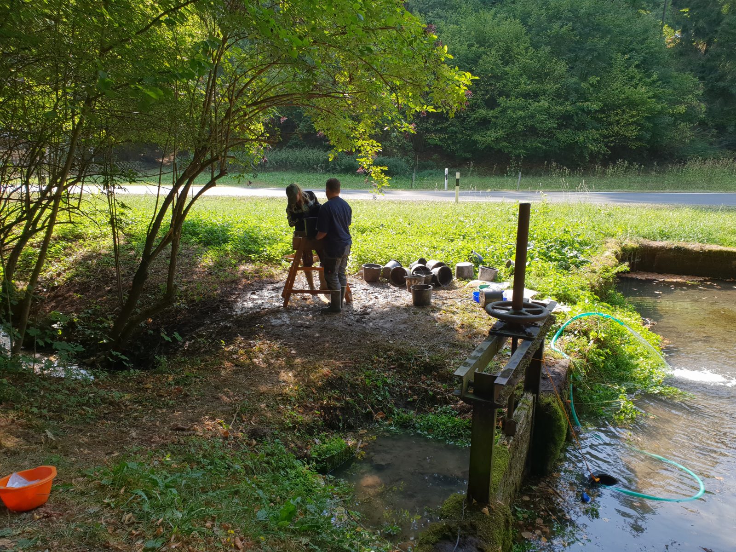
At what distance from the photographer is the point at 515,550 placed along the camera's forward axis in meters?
3.59

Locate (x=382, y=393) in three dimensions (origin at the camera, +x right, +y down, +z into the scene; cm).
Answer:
(16, 124, 516)

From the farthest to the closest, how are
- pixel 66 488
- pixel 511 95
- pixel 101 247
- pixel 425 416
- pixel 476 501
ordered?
1. pixel 511 95
2. pixel 101 247
3. pixel 425 416
4. pixel 476 501
5. pixel 66 488

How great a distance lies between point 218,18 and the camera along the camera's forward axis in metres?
4.76

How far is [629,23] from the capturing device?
2861 centimetres

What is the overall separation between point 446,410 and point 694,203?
15184mm

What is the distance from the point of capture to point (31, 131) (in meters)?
4.63

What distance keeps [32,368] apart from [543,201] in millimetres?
11974

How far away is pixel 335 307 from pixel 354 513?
373cm

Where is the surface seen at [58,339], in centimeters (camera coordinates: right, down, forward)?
(-440, 91, 695)

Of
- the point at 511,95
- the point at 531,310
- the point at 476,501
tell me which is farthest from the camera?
the point at 511,95

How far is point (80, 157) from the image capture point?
221 inches

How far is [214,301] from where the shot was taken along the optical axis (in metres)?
7.74

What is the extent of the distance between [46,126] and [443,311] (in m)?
5.17

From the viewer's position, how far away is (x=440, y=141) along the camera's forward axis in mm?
29031

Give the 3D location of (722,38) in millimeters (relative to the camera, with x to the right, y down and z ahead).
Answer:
(21080, -14085, 28984)

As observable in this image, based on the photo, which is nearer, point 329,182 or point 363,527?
point 363,527

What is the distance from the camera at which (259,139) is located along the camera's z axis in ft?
20.9

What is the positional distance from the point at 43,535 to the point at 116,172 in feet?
13.7

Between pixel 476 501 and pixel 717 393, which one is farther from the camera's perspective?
pixel 717 393

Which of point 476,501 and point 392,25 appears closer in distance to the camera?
point 476,501

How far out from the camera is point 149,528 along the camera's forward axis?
2449 mm

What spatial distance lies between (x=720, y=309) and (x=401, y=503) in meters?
8.28
